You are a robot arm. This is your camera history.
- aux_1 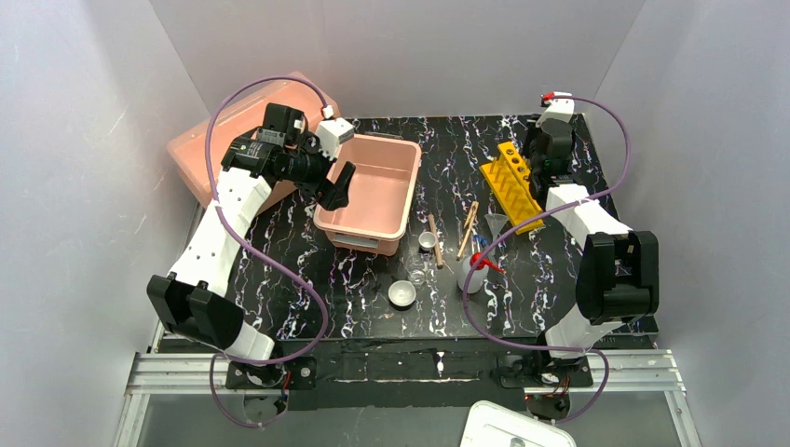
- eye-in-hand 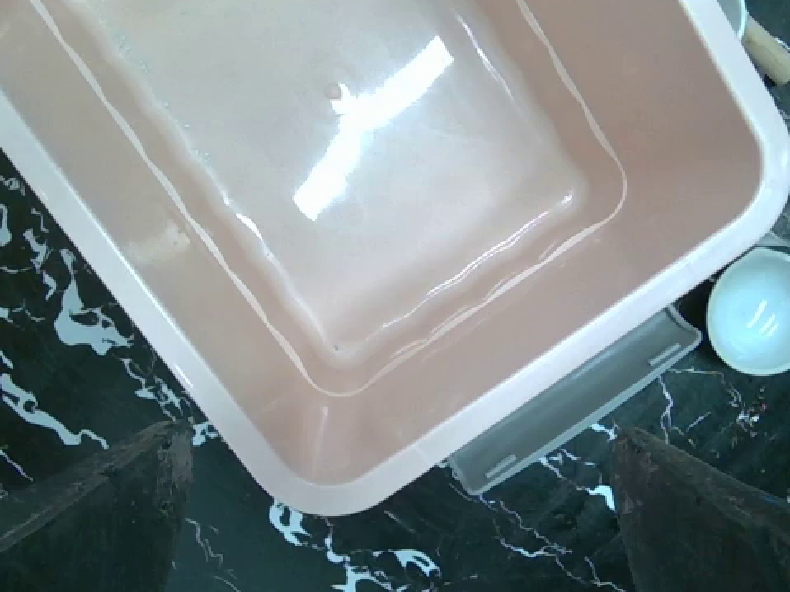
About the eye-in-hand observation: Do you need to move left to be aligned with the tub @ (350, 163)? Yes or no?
Yes.
